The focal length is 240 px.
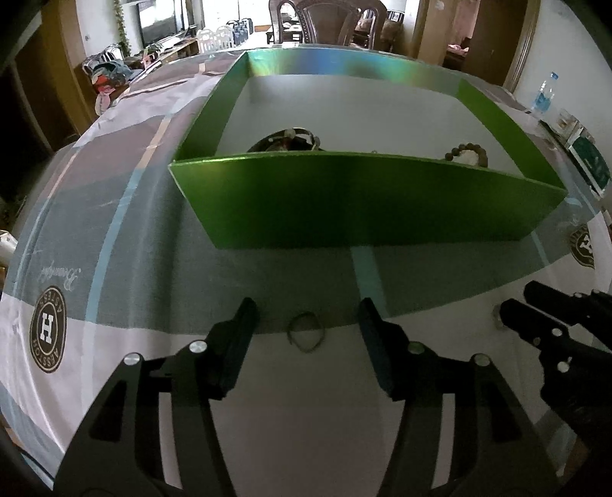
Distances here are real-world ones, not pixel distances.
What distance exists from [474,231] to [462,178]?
2.69 inches

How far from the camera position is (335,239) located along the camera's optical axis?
0.141 metres

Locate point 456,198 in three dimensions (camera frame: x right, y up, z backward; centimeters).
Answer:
(8.2, 2.4, -10.8)

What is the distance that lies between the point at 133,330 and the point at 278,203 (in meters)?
0.120

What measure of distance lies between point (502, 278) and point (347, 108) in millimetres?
239

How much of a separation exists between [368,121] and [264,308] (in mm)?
218

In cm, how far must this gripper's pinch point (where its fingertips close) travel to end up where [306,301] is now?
0.1

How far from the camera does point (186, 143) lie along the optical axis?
9.6 centimetres

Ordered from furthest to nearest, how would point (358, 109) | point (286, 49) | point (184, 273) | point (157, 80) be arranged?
point (157, 80) → point (358, 109) → point (286, 49) → point (184, 273)

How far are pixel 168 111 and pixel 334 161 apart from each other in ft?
1.023

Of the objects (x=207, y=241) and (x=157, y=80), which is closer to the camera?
(x=207, y=241)

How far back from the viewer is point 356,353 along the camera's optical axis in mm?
116

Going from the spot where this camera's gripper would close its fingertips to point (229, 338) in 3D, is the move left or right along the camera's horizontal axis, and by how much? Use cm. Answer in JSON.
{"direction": "left", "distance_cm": 3.0}

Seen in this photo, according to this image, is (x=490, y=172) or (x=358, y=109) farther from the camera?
(x=358, y=109)

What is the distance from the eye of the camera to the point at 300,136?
0.170 m

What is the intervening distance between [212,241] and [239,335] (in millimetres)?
69

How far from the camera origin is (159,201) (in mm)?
160

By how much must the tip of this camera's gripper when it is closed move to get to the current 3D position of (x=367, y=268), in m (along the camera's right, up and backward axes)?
(0.039, 0.019, -0.013)

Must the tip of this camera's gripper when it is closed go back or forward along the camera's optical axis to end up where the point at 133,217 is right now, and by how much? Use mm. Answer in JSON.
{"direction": "forward", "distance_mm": 30}

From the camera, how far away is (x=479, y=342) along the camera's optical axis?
11.5 centimetres

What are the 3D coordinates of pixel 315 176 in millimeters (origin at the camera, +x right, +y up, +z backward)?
(4, 28, -95)

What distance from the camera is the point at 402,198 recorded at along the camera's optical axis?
10.8 centimetres

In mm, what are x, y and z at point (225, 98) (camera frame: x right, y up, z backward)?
(-61, 109, -147)

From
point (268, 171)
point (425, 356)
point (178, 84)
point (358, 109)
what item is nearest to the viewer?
point (425, 356)

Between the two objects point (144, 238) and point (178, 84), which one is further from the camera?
point (178, 84)

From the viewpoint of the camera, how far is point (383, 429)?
0.301 feet

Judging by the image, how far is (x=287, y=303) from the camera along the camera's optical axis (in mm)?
131
